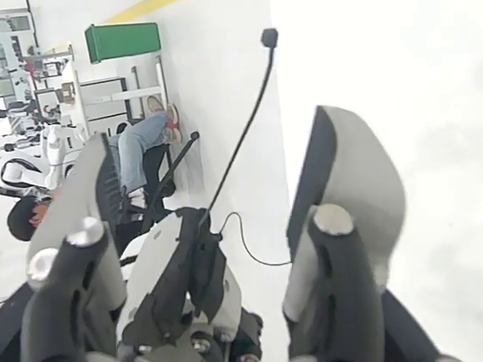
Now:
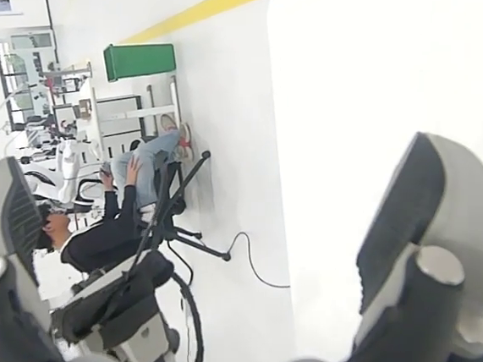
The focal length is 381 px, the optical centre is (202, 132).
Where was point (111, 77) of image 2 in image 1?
[94, 59]
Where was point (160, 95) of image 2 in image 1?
[145, 77]
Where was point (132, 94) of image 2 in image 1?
[116, 76]
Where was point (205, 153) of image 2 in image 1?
[194, 134]
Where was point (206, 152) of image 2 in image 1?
[195, 133]
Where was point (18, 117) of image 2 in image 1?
out of view
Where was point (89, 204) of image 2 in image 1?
hidden
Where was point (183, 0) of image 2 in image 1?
out of view
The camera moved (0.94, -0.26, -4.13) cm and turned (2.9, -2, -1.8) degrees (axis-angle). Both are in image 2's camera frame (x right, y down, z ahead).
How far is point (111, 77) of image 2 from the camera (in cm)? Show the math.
Match in image 1: (94, 59)
Lens distortion: small
With the camera's turn undone = (94, 59) rotated by (-2.9, 2, 1.8) degrees = (111, 76)
Disparity in y = 76 − 77 = -1 px, too small to triangulate
Depth by eye ≈ 259.1 cm
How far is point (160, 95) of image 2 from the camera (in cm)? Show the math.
Match in image 1: (145, 77)
Lens distortion: small
With the camera's turn undone = (145, 77) rotated by (-2.9, 2, 1.8) degrees = (160, 95)
Disparity in x = 160 − 160 = 0 px, too small to triangulate
Depth by eye ≈ 314.9 cm
